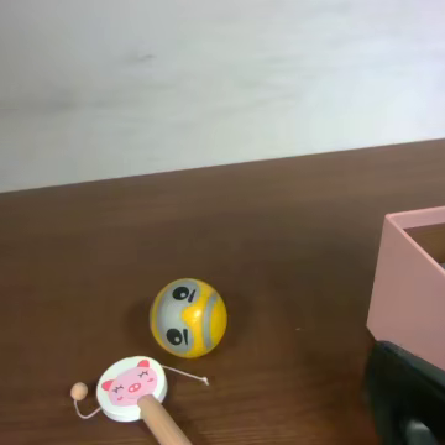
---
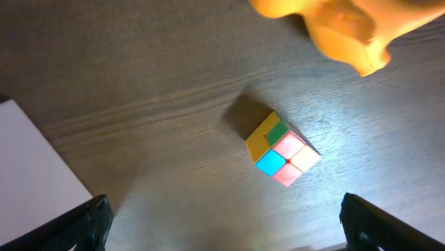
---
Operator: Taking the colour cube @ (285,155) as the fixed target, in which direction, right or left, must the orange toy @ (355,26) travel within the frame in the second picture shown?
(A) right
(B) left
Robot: (B) left
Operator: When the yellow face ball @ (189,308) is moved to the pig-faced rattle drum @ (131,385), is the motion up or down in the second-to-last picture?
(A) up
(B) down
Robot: (B) down
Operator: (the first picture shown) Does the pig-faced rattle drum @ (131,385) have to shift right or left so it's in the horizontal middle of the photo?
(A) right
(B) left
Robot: (A) right
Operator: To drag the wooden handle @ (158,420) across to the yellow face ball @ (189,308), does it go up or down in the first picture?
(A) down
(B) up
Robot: (B) up
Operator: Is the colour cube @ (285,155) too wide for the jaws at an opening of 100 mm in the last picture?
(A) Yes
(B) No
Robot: (B) No
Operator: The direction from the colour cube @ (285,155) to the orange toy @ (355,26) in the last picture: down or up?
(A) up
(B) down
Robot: (A) up
